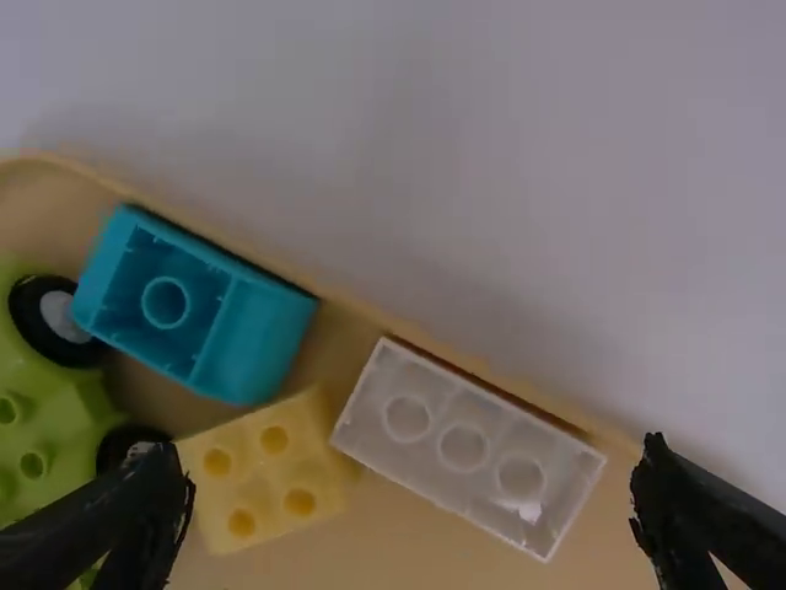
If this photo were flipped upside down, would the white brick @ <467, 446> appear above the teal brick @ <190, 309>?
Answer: yes
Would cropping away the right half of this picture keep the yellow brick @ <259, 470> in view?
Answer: yes
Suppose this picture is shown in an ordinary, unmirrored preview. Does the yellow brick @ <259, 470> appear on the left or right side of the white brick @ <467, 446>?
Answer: left
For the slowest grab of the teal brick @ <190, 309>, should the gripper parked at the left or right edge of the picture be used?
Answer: right
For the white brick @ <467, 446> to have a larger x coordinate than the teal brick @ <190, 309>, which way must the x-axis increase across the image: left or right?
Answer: right
